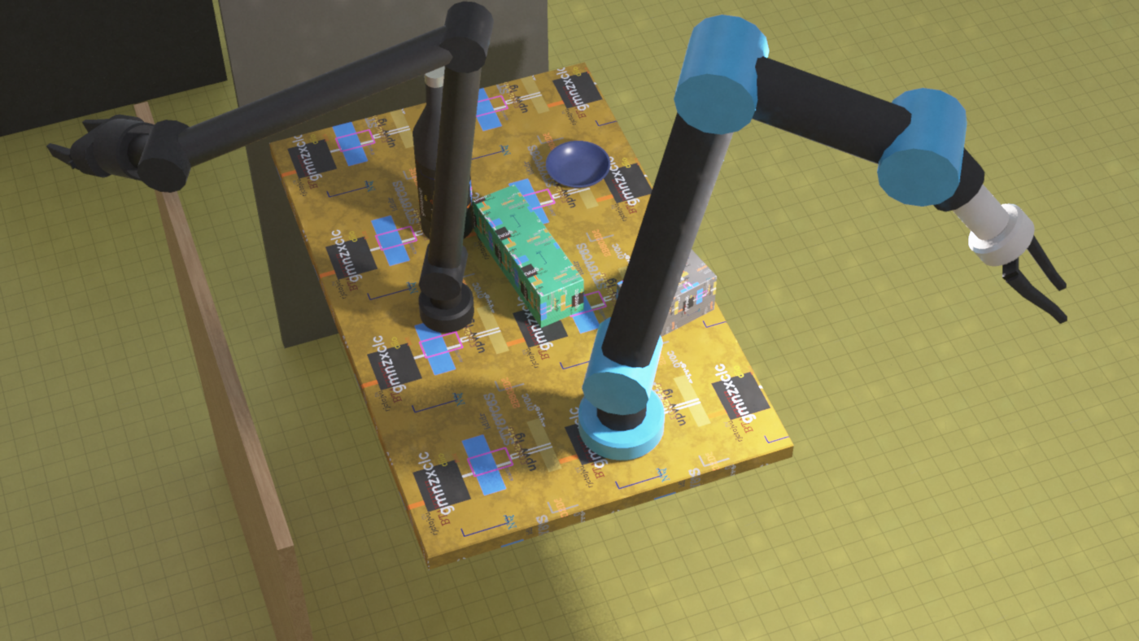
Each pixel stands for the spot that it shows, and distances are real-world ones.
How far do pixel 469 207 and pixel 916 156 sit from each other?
2.927ft

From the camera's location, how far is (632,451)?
2.555 m

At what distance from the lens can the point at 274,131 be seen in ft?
7.536

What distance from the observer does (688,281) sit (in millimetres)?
2674

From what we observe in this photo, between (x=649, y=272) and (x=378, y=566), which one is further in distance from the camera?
(x=378, y=566)

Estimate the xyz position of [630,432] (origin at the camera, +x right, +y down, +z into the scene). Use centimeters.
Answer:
(8.0, 14.5, 255.7)

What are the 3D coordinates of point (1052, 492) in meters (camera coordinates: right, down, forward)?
(0.836, 0.298, 3.408)

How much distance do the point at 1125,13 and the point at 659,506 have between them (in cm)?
163.2

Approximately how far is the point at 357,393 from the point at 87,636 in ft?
2.129

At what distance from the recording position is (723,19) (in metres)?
2.082

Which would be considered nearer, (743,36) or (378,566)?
(743,36)

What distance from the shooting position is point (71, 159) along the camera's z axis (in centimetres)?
244.0

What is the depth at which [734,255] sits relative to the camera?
3.765 metres

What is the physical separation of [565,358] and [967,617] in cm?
97.8

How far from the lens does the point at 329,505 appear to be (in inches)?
133.87

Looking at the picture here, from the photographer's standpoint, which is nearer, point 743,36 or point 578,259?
point 743,36

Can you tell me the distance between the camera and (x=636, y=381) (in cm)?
244.7
